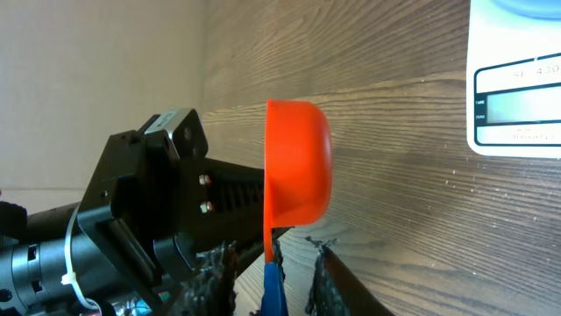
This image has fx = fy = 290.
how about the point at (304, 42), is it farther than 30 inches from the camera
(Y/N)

N

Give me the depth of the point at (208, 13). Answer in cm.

80.0 centimetres

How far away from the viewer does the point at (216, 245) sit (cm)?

12.6 centimetres

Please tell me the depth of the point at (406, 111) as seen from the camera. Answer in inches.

10.8 inches

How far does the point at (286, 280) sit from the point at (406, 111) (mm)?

302 millimetres

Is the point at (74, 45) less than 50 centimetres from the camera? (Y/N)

N

